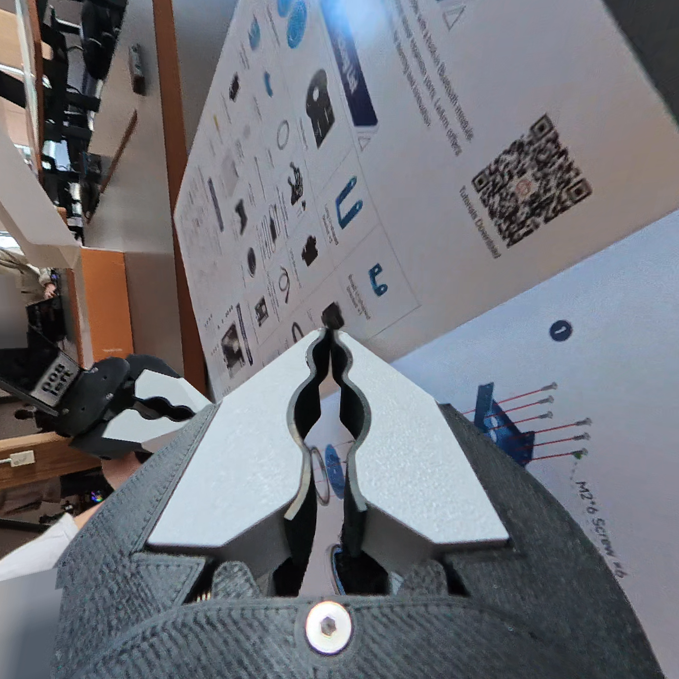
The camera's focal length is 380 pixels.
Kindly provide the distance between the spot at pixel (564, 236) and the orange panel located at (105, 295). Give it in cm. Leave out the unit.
97
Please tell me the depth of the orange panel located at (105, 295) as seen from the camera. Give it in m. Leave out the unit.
0.86
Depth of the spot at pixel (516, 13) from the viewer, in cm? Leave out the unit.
10
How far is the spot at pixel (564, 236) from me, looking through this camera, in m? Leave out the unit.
0.09
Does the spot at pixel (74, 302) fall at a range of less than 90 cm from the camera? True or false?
false
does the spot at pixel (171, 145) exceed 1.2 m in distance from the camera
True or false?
false
